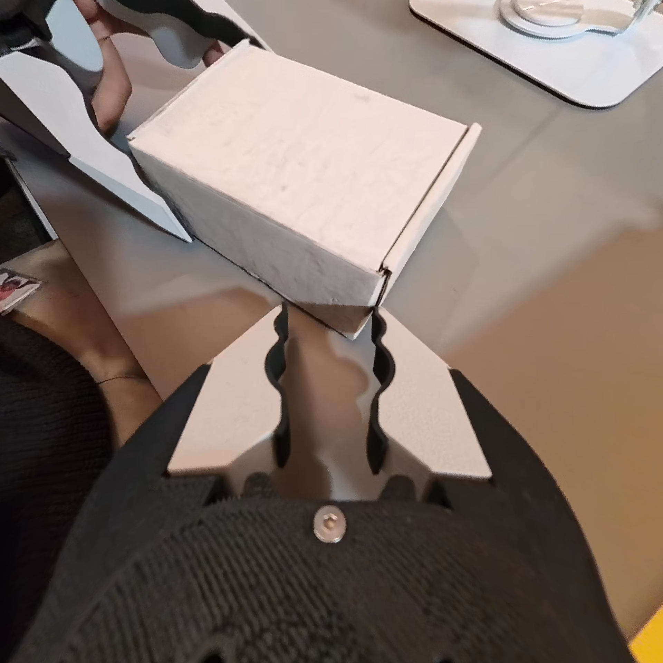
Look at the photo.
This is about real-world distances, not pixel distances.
What's the as-the-crow-flies distance from pixel (x=204, y=262) to pixel (x=222, y=410)?

13.7 centimetres

Distance of pixel (x=507, y=138) from the lens?

21.9 centimetres

Which is the closer of the two, pixel (x=204, y=262) or pixel (x=605, y=33)?

pixel (x=204, y=262)

nearer the camera? pixel (x=227, y=373) or pixel (x=329, y=6)

pixel (x=227, y=373)

Next: pixel (x=335, y=424) or pixel (x=222, y=410), which is closer to the camera?

pixel (x=222, y=410)

Work out how far pixel (x=507, y=138) is from pixel (x=605, y=33).

17.3 centimetres

What's the straight distance from pixel (x=335, y=424) over to pixel (x=227, y=373)?

7.8 centimetres

